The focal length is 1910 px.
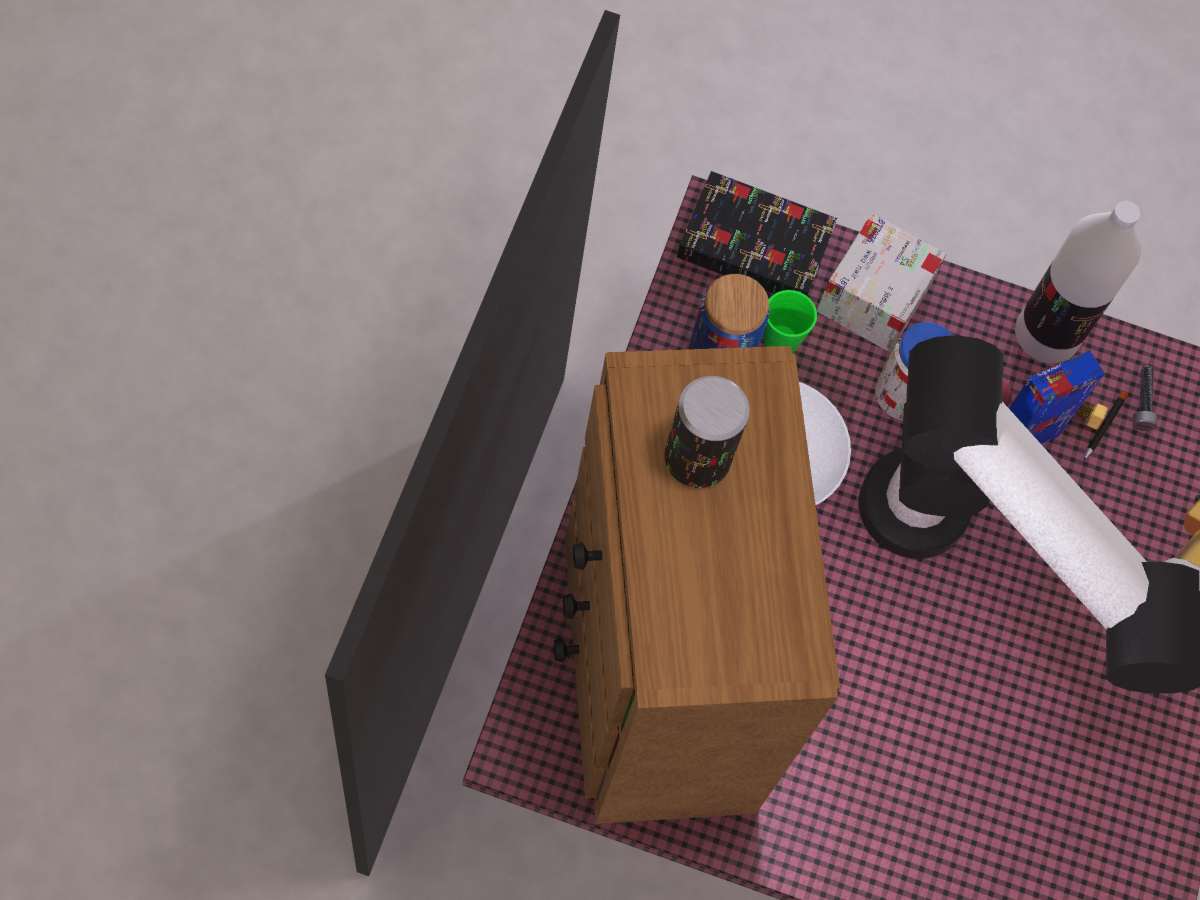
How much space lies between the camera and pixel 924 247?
244.9cm

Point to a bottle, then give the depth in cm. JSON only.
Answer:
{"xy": [1080, 284], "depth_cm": 231.2}

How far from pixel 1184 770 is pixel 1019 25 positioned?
1.813m

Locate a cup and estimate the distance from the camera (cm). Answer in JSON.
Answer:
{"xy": [789, 319], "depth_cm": 246.2}

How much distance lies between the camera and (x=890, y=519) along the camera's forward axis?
2345 mm

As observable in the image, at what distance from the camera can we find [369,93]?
11.350 feet

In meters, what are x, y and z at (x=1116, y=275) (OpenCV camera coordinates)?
(0.618, -0.209, 2.280)

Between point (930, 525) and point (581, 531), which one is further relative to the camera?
point (930, 525)

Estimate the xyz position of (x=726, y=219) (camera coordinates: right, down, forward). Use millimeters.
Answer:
(166, -302, 2499)

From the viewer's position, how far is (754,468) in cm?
186.8

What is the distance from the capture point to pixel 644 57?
3.542m

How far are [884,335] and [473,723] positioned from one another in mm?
981

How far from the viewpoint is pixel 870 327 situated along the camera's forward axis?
2454mm

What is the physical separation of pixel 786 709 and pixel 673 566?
17.2 cm

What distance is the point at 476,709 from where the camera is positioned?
3016mm

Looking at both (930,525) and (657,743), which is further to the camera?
(930,525)

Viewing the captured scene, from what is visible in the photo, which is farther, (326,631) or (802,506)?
(326,631)

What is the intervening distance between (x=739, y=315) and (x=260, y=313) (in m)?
1.217

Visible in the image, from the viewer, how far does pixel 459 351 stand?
326.6cm
